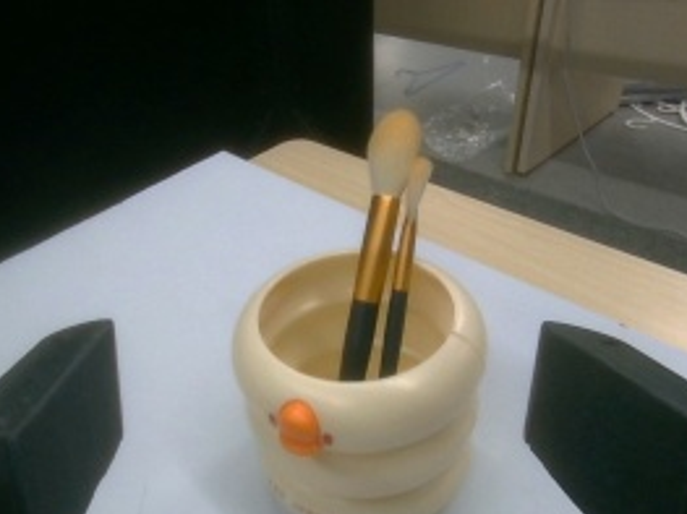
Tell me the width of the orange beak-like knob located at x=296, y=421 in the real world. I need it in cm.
1.5cm
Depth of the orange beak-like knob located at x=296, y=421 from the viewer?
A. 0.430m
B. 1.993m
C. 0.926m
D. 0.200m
D
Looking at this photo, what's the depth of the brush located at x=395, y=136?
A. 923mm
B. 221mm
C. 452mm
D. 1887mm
B
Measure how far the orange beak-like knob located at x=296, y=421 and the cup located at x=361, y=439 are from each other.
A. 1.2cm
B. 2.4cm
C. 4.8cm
B
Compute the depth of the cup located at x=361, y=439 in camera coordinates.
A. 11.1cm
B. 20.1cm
B
